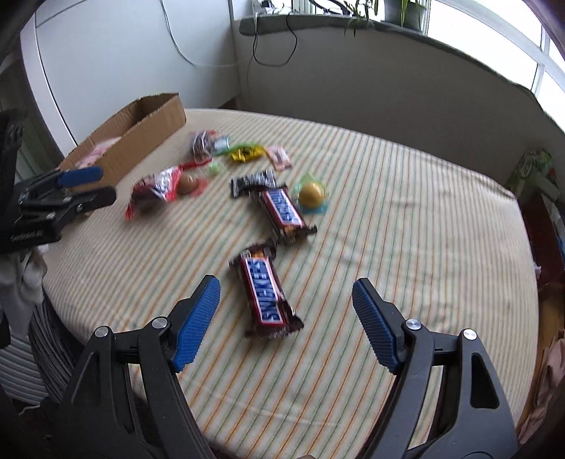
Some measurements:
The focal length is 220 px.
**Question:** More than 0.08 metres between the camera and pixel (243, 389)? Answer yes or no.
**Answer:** yes

